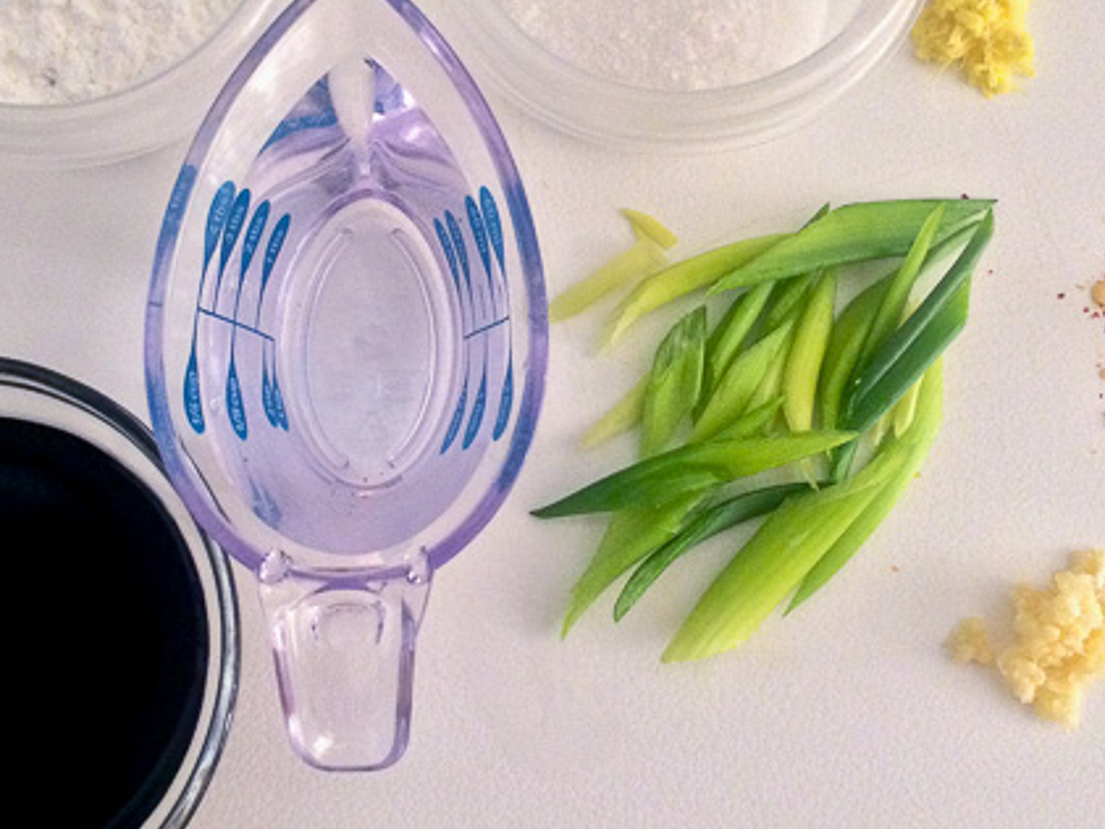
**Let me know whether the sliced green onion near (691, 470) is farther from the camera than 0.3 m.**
No

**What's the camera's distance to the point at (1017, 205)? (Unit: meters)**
0.249 m

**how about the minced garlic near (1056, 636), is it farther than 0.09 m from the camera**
Yes

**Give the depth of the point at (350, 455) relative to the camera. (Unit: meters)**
0.240 m

